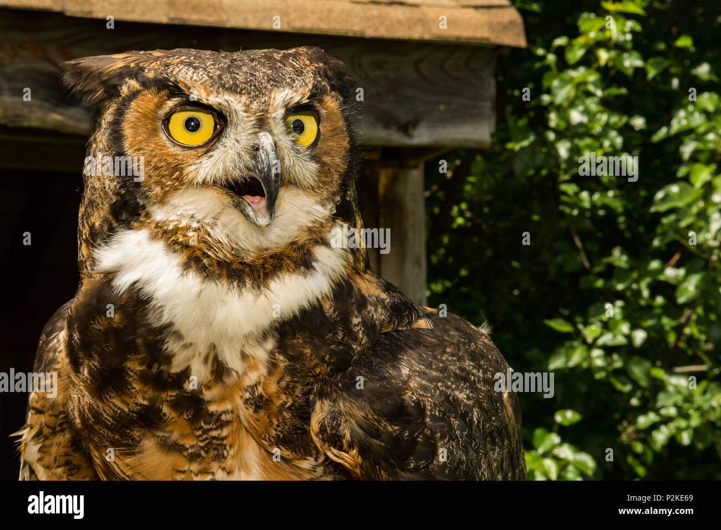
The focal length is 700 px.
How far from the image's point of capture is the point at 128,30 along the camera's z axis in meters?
2.21

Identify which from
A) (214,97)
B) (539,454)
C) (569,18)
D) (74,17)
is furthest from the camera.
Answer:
(569,18)

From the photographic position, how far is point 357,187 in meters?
2.96

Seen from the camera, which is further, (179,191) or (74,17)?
(74,17)

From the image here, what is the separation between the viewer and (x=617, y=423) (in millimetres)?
4160

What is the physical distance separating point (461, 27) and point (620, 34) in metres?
1.43

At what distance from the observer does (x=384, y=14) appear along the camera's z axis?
2.45 m

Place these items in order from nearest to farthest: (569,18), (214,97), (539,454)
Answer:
(214,97) → (539,454) → (569,18)

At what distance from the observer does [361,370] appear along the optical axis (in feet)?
5.28

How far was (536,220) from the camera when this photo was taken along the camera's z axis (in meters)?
4.26

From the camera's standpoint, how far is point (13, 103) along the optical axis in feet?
6.93

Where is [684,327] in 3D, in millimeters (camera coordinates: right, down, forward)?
(1812, 352, 3939)

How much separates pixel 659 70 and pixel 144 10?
8.79ft

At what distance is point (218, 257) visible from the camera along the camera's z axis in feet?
4.84

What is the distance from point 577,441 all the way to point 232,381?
3.02 m

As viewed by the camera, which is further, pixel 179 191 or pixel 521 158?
pixel 521 158

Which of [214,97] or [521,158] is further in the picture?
[521,158]

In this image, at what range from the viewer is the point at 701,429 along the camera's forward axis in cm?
365

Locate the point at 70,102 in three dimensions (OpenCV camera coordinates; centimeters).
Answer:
(-90, -50, 218)

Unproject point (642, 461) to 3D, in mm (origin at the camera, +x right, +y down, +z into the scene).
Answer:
(1652, 1152, 4129)

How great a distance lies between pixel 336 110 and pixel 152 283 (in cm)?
55

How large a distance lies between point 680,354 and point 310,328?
3.52m

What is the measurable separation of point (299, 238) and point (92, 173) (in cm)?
47
